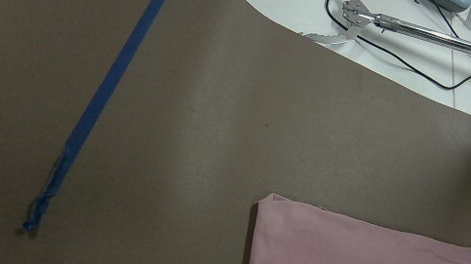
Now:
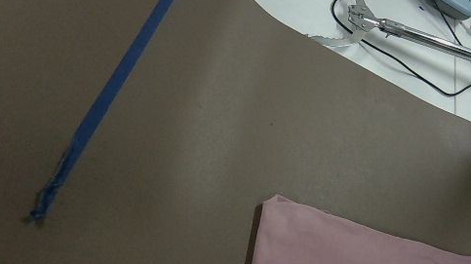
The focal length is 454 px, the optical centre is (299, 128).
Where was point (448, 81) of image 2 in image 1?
[445, 74]
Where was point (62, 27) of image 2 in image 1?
[51, 35]
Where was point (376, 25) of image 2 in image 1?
[371, 21]
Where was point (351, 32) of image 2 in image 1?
[346, 29]
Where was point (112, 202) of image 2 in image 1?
[106, 210]
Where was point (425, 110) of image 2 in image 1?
[423, 105]
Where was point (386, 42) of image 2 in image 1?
[382, 37]
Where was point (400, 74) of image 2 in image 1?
[396, 69]
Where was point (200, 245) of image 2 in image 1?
[197, 250]
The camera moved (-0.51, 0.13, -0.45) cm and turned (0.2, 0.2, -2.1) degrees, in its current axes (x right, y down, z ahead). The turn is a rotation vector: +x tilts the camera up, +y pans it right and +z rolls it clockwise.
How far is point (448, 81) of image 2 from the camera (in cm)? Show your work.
Match in image 1: (445, 74)
Lens distortion: small
Without the rotation = (445, 74) rotated by (-0.2, -0.2, 2.1) degrees = (445, 81)
Parallax in x = 445 - 448 = -3 px, too small to triangulate
Estimated depth ≈ 70.7 cm
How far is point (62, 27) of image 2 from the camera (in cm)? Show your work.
Match in image 1: (51, 35)
Lens distortion: small
Without the rotation = (51, 35) rotated by (-0.2, -0.2, 2.1) degrees = (53, 27)
Parallax in x = 53 - 62 = -9 px, too small to triangulate
Estimated depth ≈ 32.9 cm
